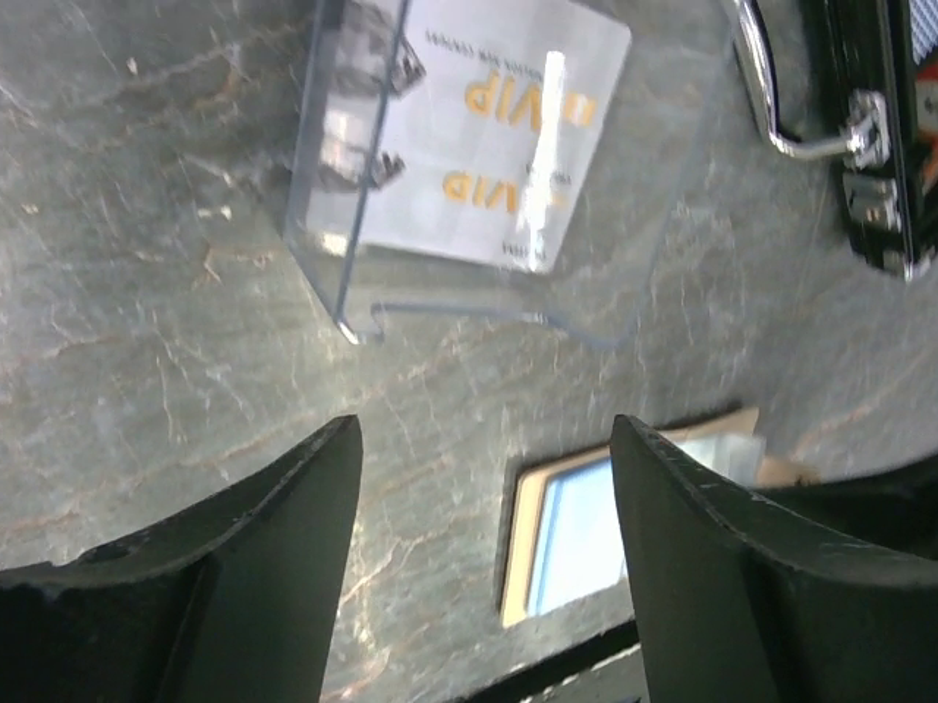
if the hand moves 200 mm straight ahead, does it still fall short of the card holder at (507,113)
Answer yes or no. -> No
